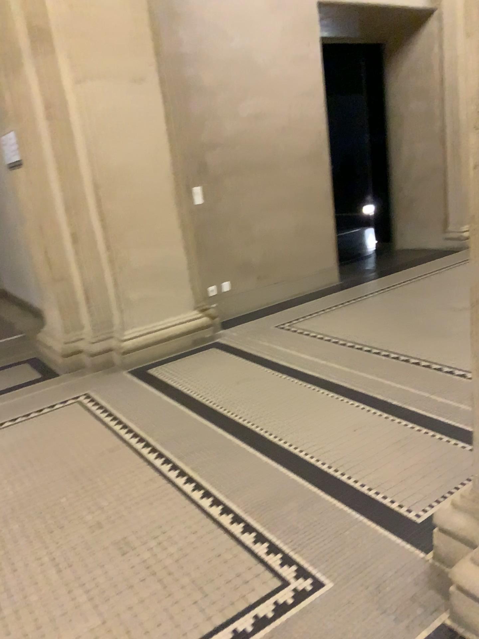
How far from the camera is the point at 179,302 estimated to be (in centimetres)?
432

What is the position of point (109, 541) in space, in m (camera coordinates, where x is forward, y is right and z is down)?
(2.11, -0.51, 0.91)

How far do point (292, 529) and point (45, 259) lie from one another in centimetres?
303

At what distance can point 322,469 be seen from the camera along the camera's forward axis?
7.84 feet

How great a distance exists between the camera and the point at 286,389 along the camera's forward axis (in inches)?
130

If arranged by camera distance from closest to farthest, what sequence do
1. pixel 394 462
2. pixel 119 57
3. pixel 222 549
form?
pixel 222 549 < pixel 394 462 < pixel 119 57

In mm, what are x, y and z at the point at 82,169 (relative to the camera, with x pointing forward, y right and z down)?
(3791, -1114, -1018)

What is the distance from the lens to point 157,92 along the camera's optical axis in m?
3.90

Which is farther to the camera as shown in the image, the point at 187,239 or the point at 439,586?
the point at 187,239

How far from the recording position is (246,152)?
4930 mm

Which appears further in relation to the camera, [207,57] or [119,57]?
[207,57]

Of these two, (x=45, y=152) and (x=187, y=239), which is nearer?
(x=45, y=152)

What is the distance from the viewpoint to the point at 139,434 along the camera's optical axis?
297 centimetres

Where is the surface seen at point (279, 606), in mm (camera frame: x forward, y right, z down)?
(1692, 131, 936)

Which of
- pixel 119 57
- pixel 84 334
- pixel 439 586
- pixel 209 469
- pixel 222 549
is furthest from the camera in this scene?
pixel 84 334

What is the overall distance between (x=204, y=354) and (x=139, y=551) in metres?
2.15

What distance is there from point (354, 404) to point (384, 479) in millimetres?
747

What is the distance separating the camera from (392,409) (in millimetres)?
2850

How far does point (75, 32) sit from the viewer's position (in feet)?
11.7

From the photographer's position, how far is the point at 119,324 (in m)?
4.12

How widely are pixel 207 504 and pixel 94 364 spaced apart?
2171mm

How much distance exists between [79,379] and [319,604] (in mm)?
2709

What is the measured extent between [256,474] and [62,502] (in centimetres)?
90
